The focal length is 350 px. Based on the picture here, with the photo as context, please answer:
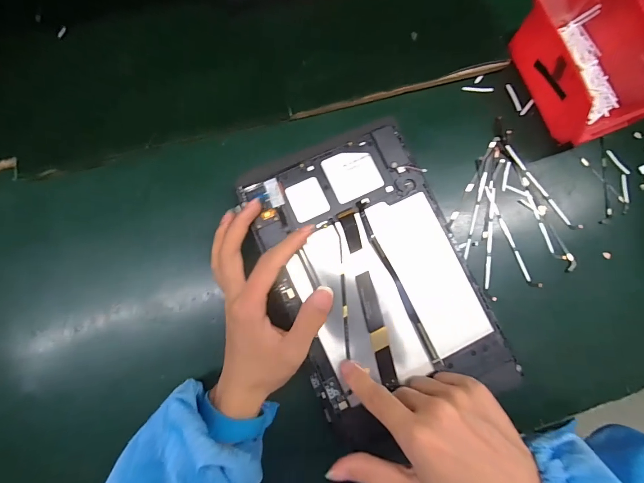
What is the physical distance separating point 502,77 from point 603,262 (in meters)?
0.22

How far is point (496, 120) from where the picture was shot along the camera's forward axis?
0.36 meters

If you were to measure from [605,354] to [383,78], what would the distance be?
36.0 centimetres

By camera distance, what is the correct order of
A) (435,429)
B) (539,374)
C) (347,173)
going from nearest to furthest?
(435,429) < (347,173) < (539,374)

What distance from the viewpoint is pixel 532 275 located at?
1.099 feet

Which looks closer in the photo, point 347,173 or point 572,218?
point 347,173

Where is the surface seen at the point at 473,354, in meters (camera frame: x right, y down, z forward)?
(0.123, 0.092, 0.278)

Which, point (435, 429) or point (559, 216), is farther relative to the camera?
point (559, 216)

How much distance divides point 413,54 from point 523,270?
0.25m

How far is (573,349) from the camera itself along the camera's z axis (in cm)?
33.5

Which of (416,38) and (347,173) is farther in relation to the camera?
(416,38)

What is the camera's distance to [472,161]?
0.35 meters

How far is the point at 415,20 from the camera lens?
357 millimetres

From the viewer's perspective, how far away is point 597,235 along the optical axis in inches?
13.33

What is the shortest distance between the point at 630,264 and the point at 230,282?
15.36 inches

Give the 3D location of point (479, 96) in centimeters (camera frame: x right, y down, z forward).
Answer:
(17.3, -15.9, 36.1)

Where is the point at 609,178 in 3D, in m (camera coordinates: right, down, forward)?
(0.308, -0.068, 0.348)

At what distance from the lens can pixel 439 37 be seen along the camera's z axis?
357 mm

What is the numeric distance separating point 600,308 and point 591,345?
0.04m

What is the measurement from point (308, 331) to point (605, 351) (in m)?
0.30

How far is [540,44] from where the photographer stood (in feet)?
1.04

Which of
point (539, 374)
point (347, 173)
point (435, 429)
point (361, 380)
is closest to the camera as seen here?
point (435, 429)

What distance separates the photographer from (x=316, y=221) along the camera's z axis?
0.29 metres
